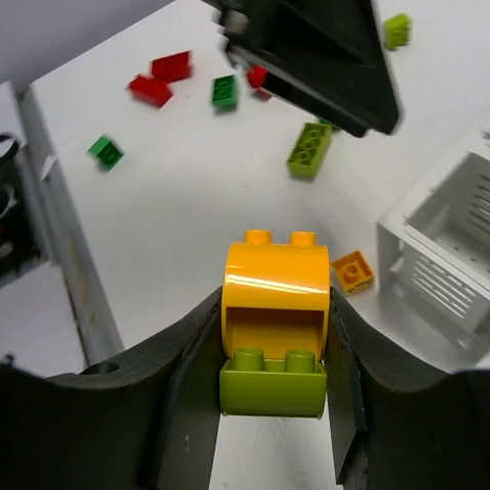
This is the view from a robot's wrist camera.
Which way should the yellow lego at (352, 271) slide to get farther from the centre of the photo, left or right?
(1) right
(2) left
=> (1)
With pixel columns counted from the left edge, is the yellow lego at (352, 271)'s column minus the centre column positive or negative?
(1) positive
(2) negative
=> (1)
